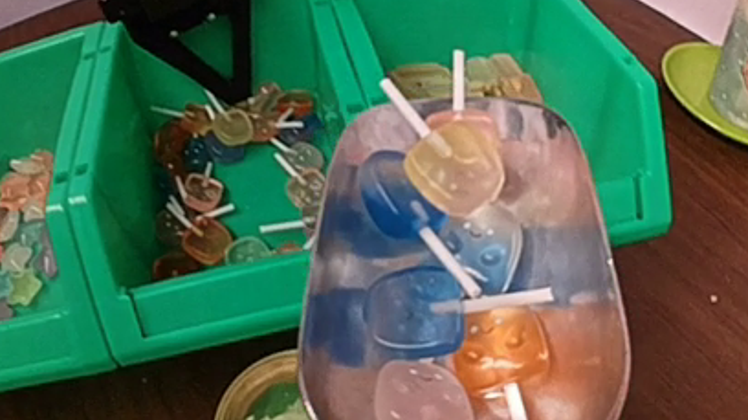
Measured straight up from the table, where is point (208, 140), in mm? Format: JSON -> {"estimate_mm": 54}
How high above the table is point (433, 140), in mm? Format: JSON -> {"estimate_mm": 190}
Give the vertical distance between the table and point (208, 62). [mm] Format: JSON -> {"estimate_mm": 88}
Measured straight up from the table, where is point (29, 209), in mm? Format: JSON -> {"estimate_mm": 37}
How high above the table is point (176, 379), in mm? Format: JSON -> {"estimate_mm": 0}
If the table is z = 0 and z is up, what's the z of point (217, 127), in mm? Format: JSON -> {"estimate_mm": 64}
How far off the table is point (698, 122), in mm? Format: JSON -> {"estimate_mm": 0}
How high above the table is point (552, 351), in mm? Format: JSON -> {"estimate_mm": 180}
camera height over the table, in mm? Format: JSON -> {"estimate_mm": 274}
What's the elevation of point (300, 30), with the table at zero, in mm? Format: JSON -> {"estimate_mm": 100}
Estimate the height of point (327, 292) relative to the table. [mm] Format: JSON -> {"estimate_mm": 183}
